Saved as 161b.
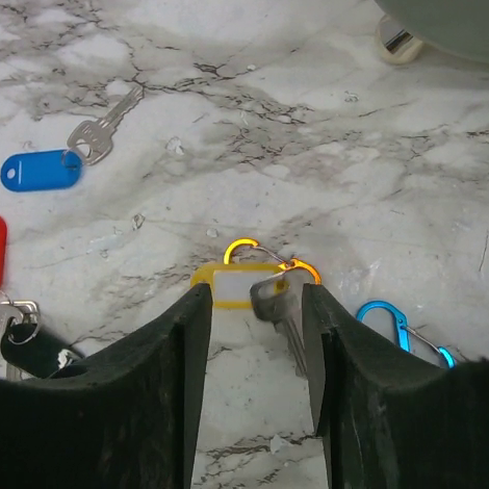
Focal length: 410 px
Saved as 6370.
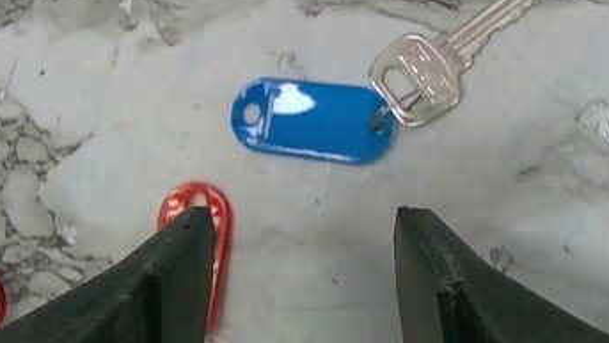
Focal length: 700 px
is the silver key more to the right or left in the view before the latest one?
Left.
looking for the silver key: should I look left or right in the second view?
Right.
